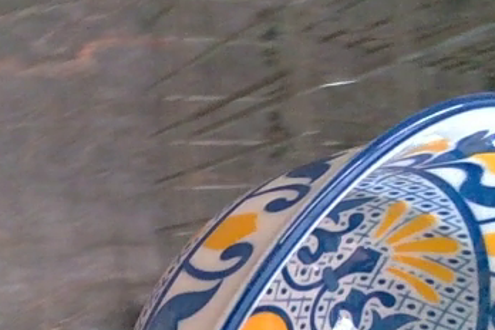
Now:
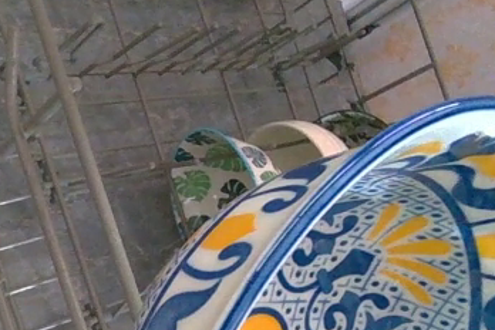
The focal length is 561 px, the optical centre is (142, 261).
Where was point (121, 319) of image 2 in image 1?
hidden
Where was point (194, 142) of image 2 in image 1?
hidden
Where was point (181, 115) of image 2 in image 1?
[388, 106]
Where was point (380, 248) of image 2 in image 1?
moved
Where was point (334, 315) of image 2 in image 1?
moved
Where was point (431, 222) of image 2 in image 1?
moved
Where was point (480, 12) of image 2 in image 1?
out of view
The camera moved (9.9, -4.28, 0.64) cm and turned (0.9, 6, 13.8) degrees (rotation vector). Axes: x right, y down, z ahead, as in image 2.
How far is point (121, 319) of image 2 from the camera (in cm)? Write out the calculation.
Match in image 1: hidden, so can't triangulate
Depth ≈ 45.4 cm
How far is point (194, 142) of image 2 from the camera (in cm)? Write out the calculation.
Match in image 1: hidden, so can't triangulate
Depth ≈ 43.7 cm
